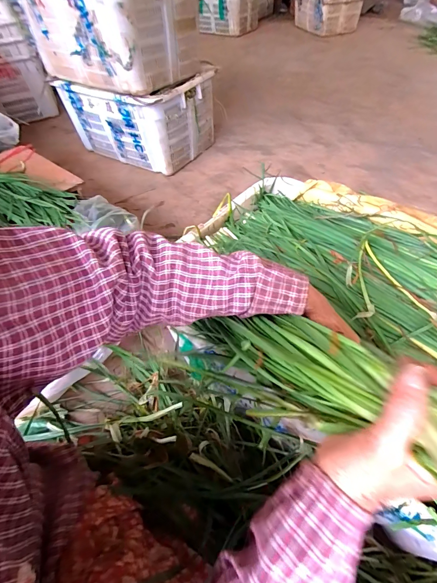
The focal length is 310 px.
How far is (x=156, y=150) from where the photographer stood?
131.3cm

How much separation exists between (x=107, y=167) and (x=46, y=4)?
65.0 centimetres

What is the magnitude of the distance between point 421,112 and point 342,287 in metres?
1.705

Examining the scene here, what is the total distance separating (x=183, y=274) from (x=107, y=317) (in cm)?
9.1

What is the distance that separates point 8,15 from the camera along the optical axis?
1333mm

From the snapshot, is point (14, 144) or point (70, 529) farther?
point (14, 144)

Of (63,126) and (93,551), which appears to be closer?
(93,551)

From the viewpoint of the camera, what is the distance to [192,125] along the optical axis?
1.339 meters

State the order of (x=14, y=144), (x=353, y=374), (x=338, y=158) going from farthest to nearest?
(x=338, y=158)
(x=14, y=144)
(x=353, y=374)

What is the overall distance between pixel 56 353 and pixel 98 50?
114.7 centimetres

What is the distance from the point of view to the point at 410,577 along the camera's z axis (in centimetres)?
57.2

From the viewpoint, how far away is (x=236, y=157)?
1611mm

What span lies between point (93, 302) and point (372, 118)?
1.881 m

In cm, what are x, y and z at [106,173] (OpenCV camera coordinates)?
(-54.4, -58.4, 151.0)

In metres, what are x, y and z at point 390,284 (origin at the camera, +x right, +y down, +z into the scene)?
(0.293, -0.013, 0.505)

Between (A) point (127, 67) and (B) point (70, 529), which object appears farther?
(A) point (127, 67)

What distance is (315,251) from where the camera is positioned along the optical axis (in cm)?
57.8

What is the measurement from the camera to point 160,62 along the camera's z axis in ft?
3.465

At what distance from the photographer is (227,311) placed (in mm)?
363

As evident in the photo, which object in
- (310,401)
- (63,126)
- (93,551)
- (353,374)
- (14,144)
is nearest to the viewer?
(353,374)

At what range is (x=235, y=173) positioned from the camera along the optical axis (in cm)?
150.6

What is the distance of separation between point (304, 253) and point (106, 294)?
1.278ft

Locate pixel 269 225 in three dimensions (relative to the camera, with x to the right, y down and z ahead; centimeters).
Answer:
(11.4, -14.7, 66.5)
